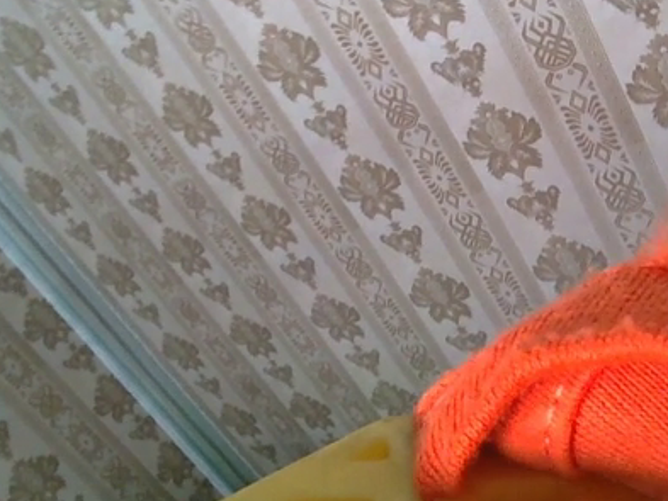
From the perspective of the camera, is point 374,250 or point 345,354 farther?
point 345,354

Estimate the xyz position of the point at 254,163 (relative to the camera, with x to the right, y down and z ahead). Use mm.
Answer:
(-77, -86, 664)

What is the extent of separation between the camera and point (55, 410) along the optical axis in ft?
2.957

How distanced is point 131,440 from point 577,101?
0.765 m

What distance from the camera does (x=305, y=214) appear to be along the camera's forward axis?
676 millimetres

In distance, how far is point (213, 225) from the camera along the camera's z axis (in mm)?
749

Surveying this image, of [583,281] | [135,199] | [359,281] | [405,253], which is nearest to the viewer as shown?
[583,281]

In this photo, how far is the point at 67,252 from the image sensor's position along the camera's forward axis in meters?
0.910

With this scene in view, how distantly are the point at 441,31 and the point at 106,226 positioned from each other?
20.24 inches

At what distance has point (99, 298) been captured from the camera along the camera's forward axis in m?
0.935

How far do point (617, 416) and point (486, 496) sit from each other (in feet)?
0.053

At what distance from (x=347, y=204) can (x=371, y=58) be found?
15.8 cm

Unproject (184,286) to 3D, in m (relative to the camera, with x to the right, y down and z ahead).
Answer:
(-0.180, 0.042, 0.844)

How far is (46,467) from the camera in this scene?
881 millimetres

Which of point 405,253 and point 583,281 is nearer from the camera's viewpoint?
point 583,281

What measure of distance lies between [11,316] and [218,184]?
364 mm

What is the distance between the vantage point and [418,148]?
1.857 ft

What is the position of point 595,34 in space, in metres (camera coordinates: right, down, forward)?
(0.184, -0.152, 0.439)

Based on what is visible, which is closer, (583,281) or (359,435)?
(359,435)

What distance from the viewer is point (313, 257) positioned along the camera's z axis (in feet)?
2.326

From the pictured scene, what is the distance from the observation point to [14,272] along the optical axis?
89.7cm

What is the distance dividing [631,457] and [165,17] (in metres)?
0.608

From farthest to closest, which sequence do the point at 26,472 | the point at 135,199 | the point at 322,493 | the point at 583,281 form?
the point at 26,472 > the point at 135,199 > the point at 583,281 > the point at 322,493
